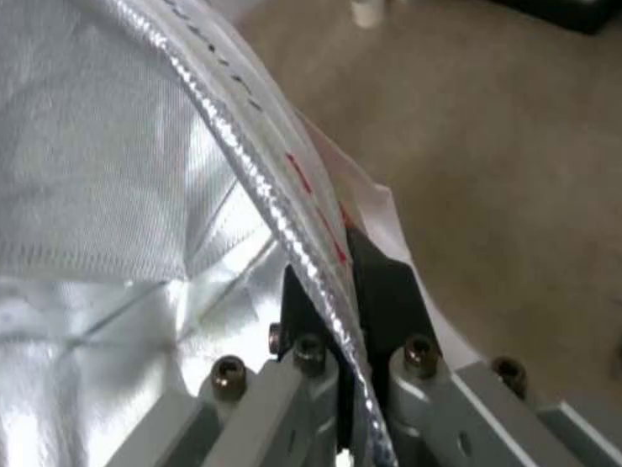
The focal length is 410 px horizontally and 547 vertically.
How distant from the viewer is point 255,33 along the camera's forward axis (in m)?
1.224

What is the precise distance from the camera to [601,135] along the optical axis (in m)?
0.687

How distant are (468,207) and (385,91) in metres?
0.314

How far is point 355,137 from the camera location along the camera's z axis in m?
0.872

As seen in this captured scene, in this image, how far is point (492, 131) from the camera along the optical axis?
76.3 centimetres

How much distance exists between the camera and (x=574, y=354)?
53.5 cm

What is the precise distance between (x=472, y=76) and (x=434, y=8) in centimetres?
23.0

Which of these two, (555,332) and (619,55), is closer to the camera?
(555,332)

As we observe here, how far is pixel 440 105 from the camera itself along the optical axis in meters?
0.840

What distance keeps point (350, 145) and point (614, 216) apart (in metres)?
0.465

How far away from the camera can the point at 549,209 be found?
0.649 meters

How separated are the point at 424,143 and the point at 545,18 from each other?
34.5 cm

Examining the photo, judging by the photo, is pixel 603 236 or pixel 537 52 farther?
pixel 537 52

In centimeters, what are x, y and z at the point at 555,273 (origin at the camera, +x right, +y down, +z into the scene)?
(35.8, 4.4, 59.7)

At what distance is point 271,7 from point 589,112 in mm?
909

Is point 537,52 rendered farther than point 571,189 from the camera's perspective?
Yes

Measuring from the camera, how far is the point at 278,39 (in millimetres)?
1163

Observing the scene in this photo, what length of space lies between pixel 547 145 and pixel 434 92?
0.780 ft

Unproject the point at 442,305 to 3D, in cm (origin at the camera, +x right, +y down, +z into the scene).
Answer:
(20.2, 8.2, 62.7)

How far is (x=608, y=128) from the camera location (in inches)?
27.04

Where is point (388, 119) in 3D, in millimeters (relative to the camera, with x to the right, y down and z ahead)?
(165, -180, 866)
